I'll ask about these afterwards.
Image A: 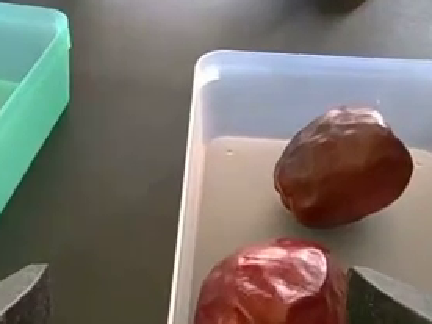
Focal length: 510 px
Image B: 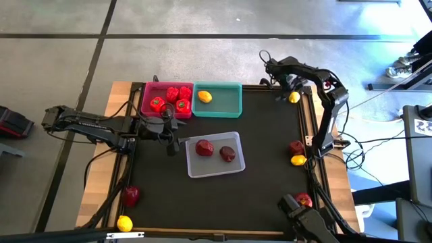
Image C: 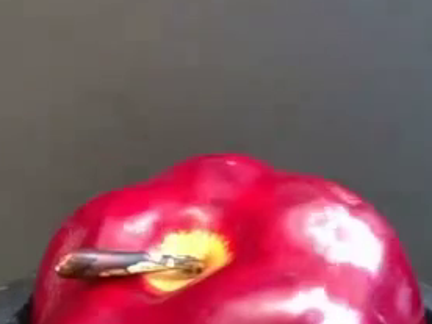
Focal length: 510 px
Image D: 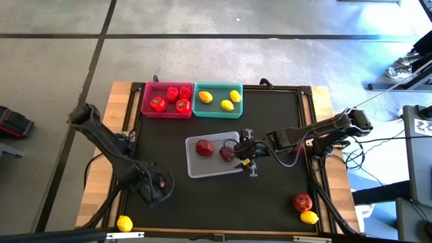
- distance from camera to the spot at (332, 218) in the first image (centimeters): 29
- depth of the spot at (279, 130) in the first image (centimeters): 37
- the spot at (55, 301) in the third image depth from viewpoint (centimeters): 7
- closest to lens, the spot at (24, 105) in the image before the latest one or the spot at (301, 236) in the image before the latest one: spot at (301, 236) in the image before the latest one
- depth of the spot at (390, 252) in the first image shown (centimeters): 31
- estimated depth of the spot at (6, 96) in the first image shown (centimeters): 38
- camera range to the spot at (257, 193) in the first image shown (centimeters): 33
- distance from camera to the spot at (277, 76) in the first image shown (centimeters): 34
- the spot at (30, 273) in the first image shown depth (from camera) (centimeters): 9
